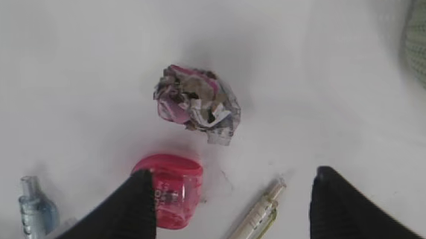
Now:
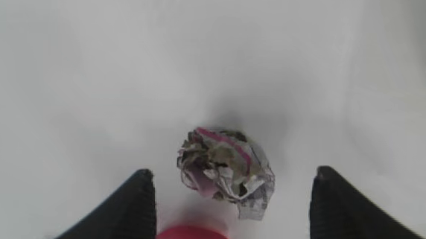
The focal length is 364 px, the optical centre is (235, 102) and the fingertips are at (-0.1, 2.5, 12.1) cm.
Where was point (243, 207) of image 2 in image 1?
[211, 133]
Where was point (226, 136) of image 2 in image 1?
[197, 72]
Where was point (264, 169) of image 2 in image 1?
[230, 102]
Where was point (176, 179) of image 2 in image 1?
[154, 112]
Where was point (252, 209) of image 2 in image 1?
[220, 136]
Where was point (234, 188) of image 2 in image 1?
[203, 113]
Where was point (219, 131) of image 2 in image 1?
[192, 69]
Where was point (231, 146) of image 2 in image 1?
[201, 77]
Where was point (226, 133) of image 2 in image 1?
[198, 71]
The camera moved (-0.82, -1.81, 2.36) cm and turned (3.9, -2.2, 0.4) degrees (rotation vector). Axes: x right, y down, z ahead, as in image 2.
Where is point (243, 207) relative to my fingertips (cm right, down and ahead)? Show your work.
Match in image 1: (211, 133)
Lens distortion: small
With the camera's turn undone = (211, 133) rotated by (-3.9, 2.2, -0.4) degrees = (225, 158)
Shift in y = 158 − 207 = -49 px
Pixels from centre = 158 − 102 = 56 px
Depth = (focal length × move down − pixels from centre × move ahead) ÷ shift = (364 × (-1.81) − 56 × 2.36) ÷ (-49) = (-658.84 − 132.16) ÷ (-49) = -791 ÷ (-49) = 16.1 cm
Right of the camera = (x − centre x) × depth ÷ focal length = (243 − 235) × 16.1 ÷ 364 = 0.4 cm
Down from the camera = (y − centre y) × depth ÷ focal length = (207 − 102) × 16.1 ÷ 364 = 4.6 cm
From the fingertips = (right, down, depth) − fingertips = (0.4, 4.6, 16.1) − (-0.1, 2.5, 12.1) = (0.5, 2.1, 4.0) cm
Would closing now pinch that exact spot? no
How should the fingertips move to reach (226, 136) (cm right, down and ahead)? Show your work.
Match in image 1: (197, 72)
Lens distortion: small
With the camera's turn undone = (197, 72) rotated by (-3.9, 2.2, -0.4) degrees = (211, 97)
Shift in y = 97 − 136 = -39 px
Pixels from centre = 97 − 102 = -5 px
Depth = (focal length × move down − pixels from centre × move ahead) ÷ shift = (364 × (-1.81) − (-5) × 2.36) ÷ (-39) = (-658.84 − (-11.8)) ÷ (-39) = -647.04 ÷ (-39) = 16.6 cm
Right of the camera = (x − centre x) × depth ÷ focal length = (226 − 235) × 16.6 ÷ 364 = -0.4 cm
Down from the camera = (y − centre y) × depth ÷ focal length = (136 − 102) × 16.6 ÷ 364 = 1.6 cm
From the fingertips = (right, down, depth) − fingertips = (-0.4, 1.6, 16.6) − (-0.1, 2.5, 12.1) = (-0.3, -0.9, 4.5) cm
Would closing now pinch that exact spot? no
